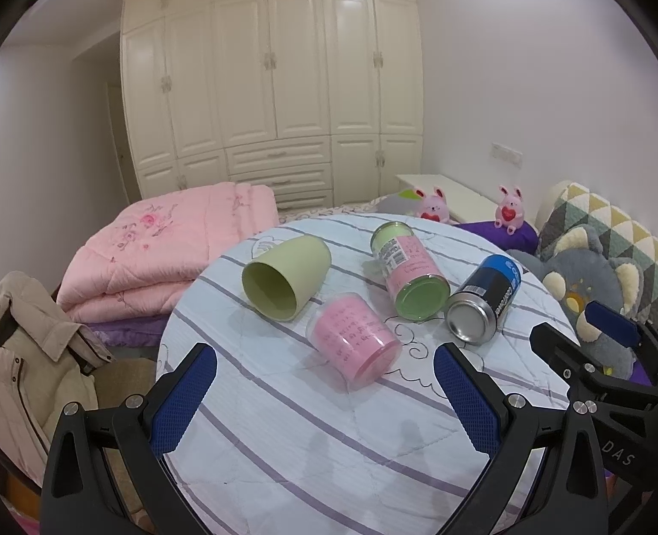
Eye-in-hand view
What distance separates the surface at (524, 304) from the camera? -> 287 mm
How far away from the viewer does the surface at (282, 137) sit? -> 1743 mm
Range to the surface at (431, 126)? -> 1757 mm
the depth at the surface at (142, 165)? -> 1571 mm
